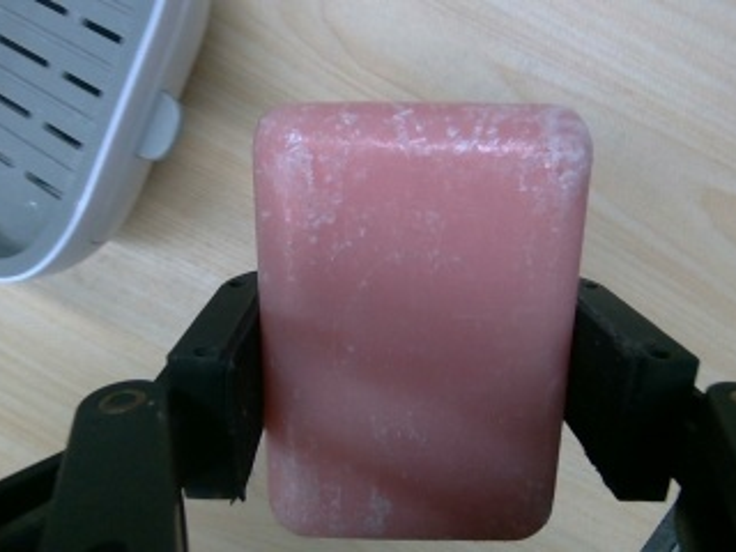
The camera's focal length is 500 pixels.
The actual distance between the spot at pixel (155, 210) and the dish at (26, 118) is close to 50 mm.
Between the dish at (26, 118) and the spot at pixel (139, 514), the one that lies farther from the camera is the dish at (26, 118).
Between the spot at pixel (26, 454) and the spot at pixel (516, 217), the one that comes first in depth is the spot at pixel (516, 217).
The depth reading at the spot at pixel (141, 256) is 194 mm.
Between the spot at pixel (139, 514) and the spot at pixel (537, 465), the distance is 53 mm.
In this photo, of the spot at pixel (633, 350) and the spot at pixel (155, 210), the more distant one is the spot at pixel (155, 210).
